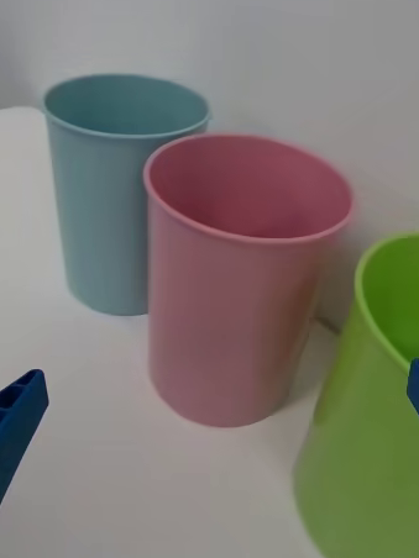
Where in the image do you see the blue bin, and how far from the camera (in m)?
(118,201), 0.455 m

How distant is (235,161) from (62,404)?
0.277 meters

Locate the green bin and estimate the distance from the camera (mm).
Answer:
[392,485], 291 mm

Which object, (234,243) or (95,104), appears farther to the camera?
(95,104)

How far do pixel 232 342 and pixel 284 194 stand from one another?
0.159 metres

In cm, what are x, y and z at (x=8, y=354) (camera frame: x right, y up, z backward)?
(-20.0, -7.5, -49.5)

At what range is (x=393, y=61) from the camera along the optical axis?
0.415 m

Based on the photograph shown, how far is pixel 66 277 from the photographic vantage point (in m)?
0.573

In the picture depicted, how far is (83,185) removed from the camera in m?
0.450

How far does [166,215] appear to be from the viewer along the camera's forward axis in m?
0.339

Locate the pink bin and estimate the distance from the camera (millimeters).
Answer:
(236, 300), 351 millimeters

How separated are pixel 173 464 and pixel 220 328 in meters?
0.137

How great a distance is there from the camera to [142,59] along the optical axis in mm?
637

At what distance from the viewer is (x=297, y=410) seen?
1.580 ft

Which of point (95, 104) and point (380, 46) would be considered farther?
point (95, 104)

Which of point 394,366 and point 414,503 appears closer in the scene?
point 394,366

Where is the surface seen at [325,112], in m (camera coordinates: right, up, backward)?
(0.119, 0.170, -0.483)

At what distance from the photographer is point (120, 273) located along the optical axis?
514 millimetres

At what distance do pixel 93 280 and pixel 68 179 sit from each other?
120 mm

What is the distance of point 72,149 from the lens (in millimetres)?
429
